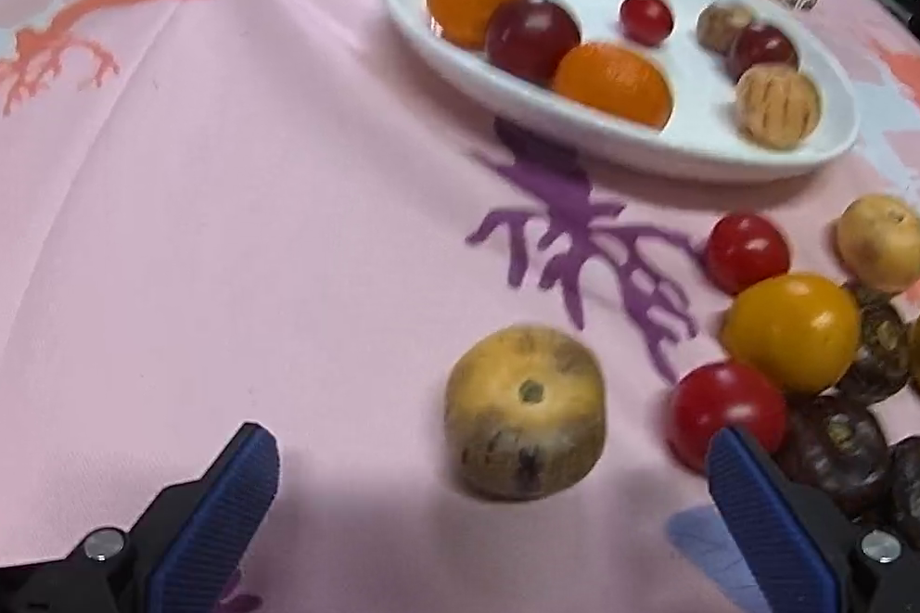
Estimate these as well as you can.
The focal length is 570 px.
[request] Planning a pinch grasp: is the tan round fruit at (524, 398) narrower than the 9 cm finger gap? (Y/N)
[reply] Y
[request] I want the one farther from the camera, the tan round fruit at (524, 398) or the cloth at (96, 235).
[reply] cloth
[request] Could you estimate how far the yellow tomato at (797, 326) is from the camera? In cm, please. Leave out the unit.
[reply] 14.4
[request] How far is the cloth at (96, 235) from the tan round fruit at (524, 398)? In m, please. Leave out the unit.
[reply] 0.146
